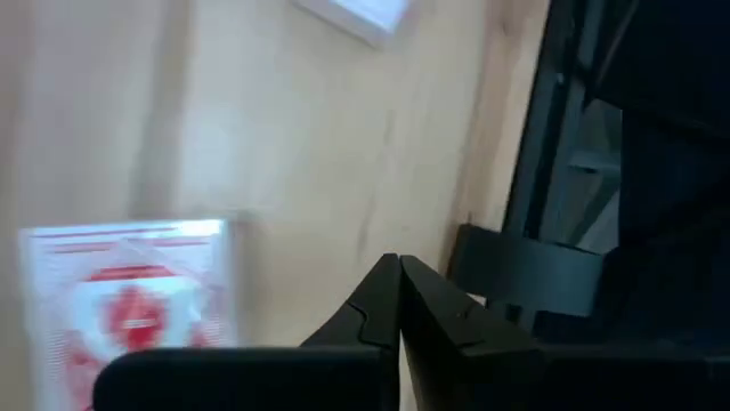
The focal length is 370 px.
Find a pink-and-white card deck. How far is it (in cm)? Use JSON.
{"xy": [87, 289], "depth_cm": 14.3}
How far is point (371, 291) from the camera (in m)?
0.08
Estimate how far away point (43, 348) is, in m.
0.14
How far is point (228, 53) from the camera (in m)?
0.14
